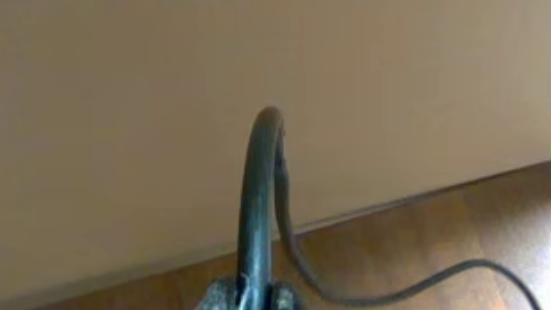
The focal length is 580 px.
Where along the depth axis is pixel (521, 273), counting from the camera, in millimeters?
approximately 533 mm
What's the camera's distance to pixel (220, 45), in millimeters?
approximately 329 mm
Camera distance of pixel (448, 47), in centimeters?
approximately 36.6 cm
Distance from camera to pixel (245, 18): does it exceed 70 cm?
no
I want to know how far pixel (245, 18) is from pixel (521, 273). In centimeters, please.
approximately 37.0 cm
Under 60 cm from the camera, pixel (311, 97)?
yes
